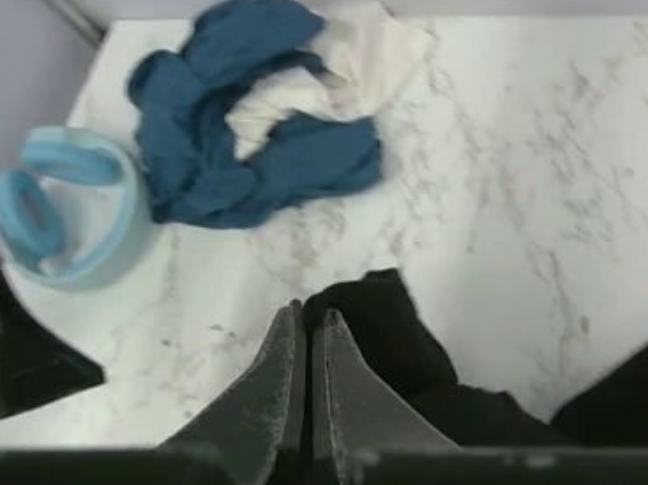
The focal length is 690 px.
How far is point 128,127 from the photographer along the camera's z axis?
0.881m

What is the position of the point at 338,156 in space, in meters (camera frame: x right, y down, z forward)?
(0.014, -0.089, 0.707)

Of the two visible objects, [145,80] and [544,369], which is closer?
[544,369]

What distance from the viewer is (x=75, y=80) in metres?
0.999

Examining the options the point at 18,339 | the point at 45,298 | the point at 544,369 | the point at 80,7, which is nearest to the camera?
the point at 18,339

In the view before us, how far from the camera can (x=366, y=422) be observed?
8.7 centimetres

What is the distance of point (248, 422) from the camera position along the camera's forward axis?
87mm

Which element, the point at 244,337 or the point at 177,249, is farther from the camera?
the point at 177,249

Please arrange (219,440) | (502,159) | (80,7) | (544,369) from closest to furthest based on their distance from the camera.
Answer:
(219,440) < (544,369) < (502,159) < (80,7)

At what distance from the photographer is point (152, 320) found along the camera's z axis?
2.480 feet

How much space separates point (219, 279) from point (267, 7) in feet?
0.967

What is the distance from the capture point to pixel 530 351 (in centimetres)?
59.0

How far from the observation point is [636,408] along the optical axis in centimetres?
53.3

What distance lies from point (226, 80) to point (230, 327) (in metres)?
0.260

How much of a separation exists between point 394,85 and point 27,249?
0.458 m

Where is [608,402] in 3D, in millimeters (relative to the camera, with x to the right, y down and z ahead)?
(223, 126, 542)

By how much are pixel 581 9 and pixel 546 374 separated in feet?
1.211

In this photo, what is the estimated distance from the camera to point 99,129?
2.961 feet

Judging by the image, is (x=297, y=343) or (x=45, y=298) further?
(x=45, y=298)

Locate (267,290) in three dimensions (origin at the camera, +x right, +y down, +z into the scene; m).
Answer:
(-0.058, 0.049, 0.715)

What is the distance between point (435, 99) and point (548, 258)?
21.3cm

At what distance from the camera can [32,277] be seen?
77.7 centimetres

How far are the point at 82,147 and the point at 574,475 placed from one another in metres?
0.820
